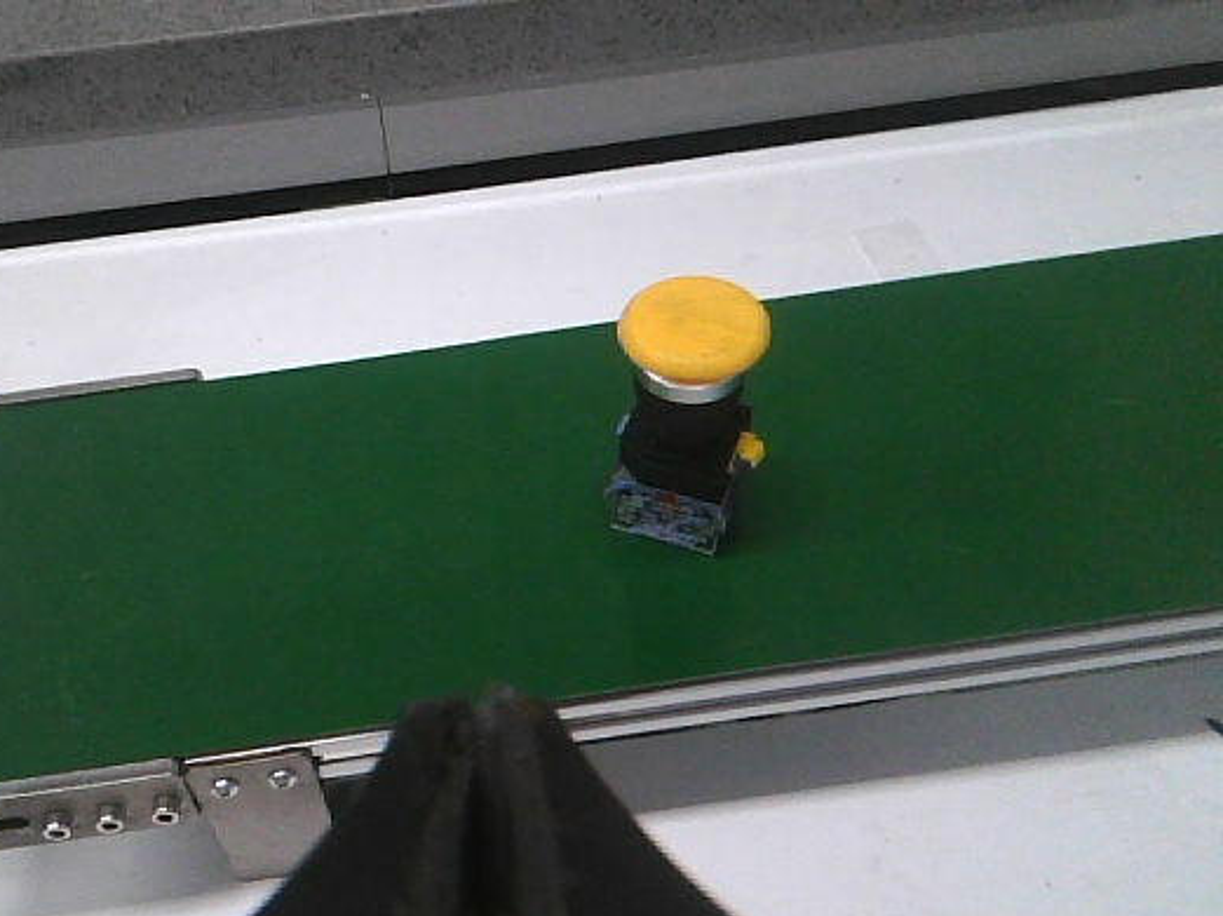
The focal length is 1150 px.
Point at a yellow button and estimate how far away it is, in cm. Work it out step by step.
Position in the image: (693, 329)
Edges: (618, 331), (768, 331)
Size in the image = 768 - 618 = 150 px
True size ≈ 3.8 cm
Depth = focal length × true size / size in the image = 1150 × 3.8 / 150 = 29.1 cm
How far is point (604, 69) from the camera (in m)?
0.54
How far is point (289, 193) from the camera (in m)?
0.58
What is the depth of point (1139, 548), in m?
0.32
